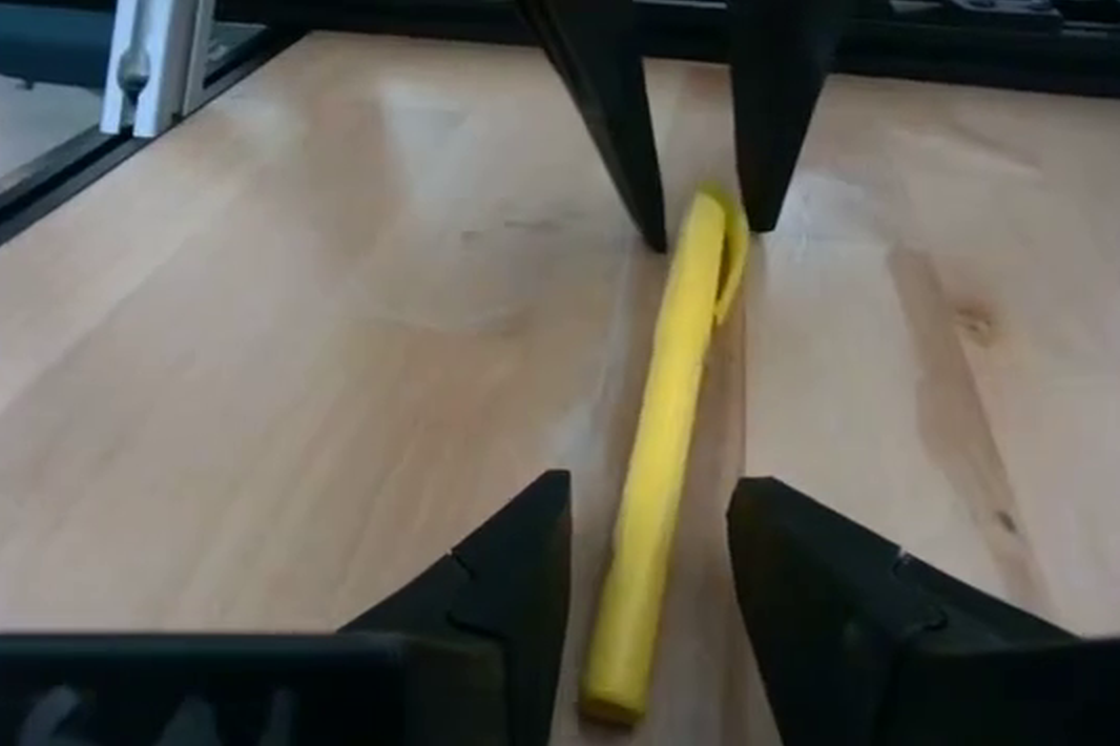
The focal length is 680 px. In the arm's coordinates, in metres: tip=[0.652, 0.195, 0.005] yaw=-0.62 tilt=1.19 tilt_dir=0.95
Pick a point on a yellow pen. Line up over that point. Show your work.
Yellow pen: at (667, 440)
Where the gripper would land: (648, 490)
Offset right in the picture ≈ 0.001 m
Offset up in the picture ≈ -0.002 m
Picture right, in the arm's axes = (cos(yaw), sin(yaw)) = (cos(-0.62), sin(-0.62)) = (0.814, -0.581)
Picture up, in the arm's axes = (-sin(yaw), cos(yaw)) = (0.581, 0.814)
Move = offset right · picture right + offset up · picture up = 0.001 · (0.814, -0.581) + (-0.002) · (0.581, 0.814) = (0.000, -0.002) m
New position = tip + move = (0.652, 0.195) + (0.000, -0.002) = (0.652, 0.193) m
Distance to move = √(0.000² + (-0.002)²) = 0.002 m
Lined up before the move (within 0.02 m)? 0.002 < 0.02, so yes
